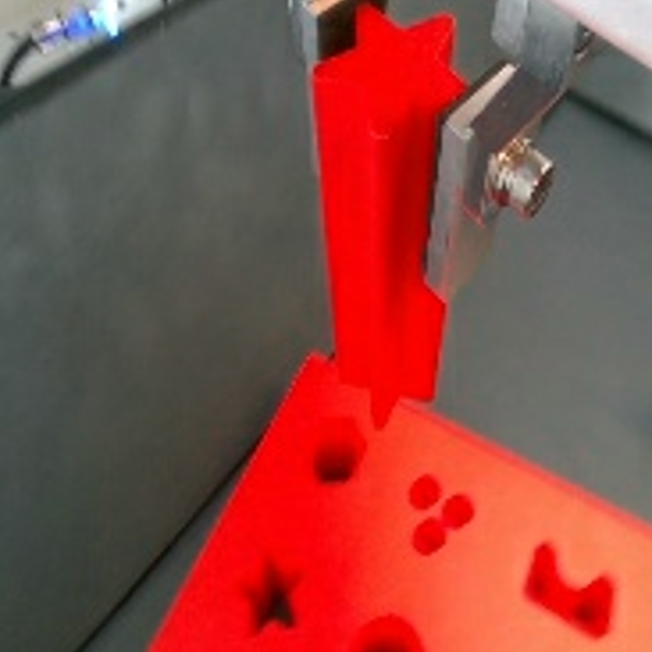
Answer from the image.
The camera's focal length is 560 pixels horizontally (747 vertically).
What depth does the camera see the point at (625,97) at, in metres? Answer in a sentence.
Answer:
Seen from the camera, the point at (625,97) lies at a depth of 0.555 metres.
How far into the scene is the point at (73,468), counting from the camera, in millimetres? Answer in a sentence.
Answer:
The camera is separated from the point at (73,468) by 331 millimetres.
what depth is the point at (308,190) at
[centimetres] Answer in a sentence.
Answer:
The point at (308,190) has a depth from the camera of 41.8 centimetres.
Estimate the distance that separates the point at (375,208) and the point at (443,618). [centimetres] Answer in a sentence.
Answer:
From the point at (375,208) to the point at (443,618) it is 21.4 centimetres.
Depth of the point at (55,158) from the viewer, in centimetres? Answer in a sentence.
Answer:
The depth of the point at (55,158) is 33.3 centimetres.
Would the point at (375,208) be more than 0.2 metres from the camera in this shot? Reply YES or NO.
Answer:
NO.
